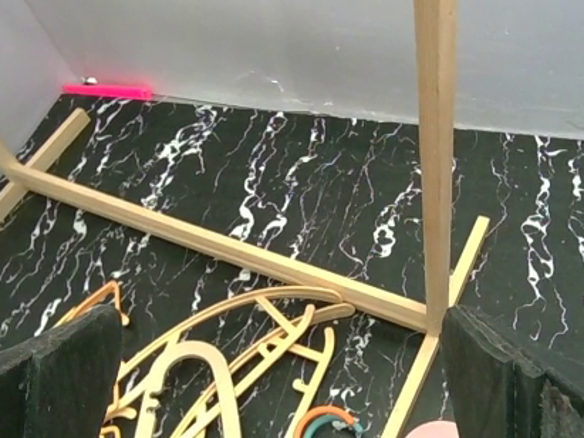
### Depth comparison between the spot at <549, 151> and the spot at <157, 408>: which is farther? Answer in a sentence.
The spot at <549, 151>, it's more distant.

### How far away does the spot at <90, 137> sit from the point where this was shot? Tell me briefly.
About 82.9 cm from the camera.

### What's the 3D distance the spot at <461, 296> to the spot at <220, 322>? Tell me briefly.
Looks like 25.3 cm.

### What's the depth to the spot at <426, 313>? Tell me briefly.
Somewhere near 48.5 cm.

